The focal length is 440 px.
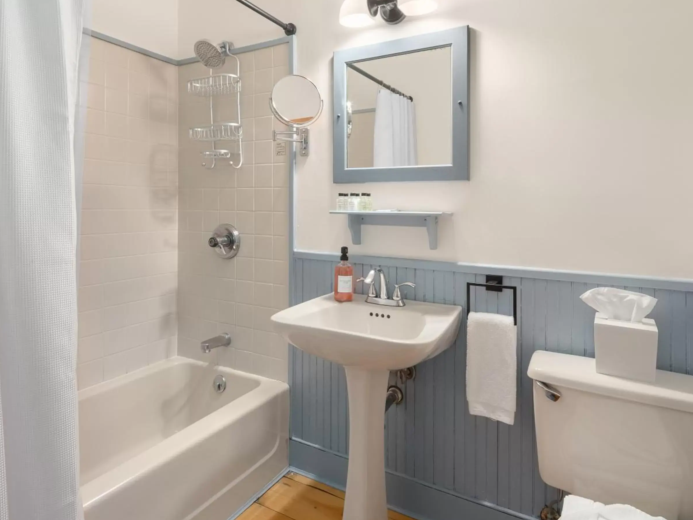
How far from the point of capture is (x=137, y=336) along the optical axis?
2195mm

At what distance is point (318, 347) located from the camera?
1366mm

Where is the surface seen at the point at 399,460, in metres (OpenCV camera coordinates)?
(0.22, 0.82, 1.81)

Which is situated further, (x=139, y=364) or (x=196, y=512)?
(x=139, y=364)

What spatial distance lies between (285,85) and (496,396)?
1466 millimetres

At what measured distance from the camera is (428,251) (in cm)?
171

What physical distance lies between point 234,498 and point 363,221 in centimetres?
122

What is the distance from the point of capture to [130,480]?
1.34 metres

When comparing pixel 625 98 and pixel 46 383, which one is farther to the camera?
pixel 625 98

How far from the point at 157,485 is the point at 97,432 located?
717mm

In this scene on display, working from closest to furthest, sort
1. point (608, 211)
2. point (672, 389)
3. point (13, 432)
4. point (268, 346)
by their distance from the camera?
point (13, 432)
point (672, 389)
point (608, 211)
point (268, 346)

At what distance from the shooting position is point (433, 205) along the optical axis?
168 centimetres

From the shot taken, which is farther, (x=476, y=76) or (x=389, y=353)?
(x=476, y=76)

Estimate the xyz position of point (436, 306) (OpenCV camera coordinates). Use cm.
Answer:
(34, 17, 164)

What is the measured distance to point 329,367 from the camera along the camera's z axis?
1.93 metres

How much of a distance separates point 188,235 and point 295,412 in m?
1.07

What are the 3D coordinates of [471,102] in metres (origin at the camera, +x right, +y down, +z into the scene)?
(0.46, -0.58, 1.59)

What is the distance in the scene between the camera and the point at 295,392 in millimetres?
2053

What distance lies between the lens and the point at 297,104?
6.08 ft

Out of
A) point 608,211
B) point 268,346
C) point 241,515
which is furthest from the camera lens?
point 268,346

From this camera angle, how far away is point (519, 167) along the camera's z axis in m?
1.51

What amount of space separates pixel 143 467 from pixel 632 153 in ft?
5.96

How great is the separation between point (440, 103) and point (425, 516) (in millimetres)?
1607
